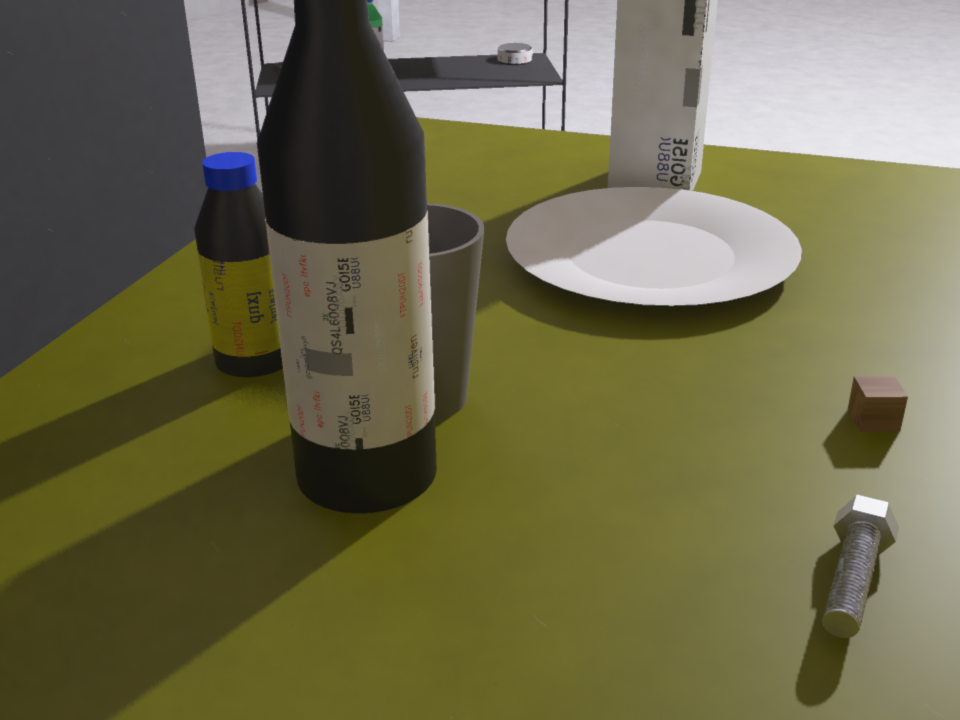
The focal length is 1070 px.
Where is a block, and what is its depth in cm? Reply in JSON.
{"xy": [877, 403], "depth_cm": 60.0}
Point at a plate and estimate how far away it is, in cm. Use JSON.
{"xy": [653, 246], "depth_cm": 82.5}
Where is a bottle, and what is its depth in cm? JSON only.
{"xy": [237, 268], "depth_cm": 63.2}
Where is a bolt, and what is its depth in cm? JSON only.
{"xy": [857, 561], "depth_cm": 48.4}
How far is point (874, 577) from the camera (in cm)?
50.4
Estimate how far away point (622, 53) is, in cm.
87.1
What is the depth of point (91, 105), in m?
1.048
